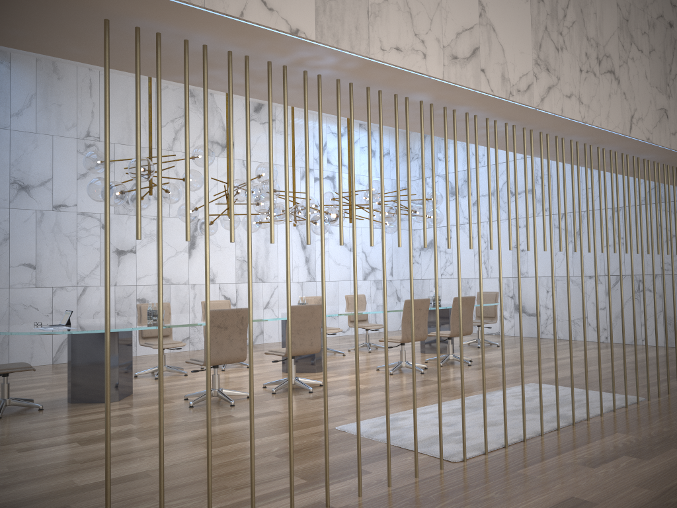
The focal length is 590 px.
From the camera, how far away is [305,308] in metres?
6.68

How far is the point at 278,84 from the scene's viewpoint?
3680mm

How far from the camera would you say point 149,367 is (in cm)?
893

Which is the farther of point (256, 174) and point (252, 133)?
point (252, 133)

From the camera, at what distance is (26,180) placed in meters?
9.38

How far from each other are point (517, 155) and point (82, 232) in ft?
28.6

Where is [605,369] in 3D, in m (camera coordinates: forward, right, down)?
(7.85, 3.57, 1.55)

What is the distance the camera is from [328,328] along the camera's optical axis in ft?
32.5

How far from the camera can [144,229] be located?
34.7 feet

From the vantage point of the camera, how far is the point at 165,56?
319cm

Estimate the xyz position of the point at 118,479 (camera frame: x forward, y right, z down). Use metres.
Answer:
(3.80, -1.43, 1.46)

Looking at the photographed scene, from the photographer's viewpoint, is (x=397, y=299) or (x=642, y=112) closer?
(x=642, y=112)

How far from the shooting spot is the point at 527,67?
4267mm

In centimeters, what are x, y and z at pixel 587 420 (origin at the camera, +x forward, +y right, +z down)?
(509, 216, 144)

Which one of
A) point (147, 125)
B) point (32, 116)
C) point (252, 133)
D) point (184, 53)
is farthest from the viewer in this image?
point (252, 133)

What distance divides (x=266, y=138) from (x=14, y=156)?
189 inches

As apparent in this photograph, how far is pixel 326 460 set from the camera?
10.8ft

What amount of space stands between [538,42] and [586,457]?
3.02m

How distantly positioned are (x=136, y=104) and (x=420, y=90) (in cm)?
192

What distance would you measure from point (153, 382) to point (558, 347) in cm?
687

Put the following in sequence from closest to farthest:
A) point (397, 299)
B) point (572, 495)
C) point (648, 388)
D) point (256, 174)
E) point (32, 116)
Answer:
point (572, 495) < point (648, 388) < point (256, 174) < point (32, 116) < point (397, 299)

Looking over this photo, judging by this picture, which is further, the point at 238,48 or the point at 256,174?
the point at 256,174

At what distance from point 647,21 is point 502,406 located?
155 inches
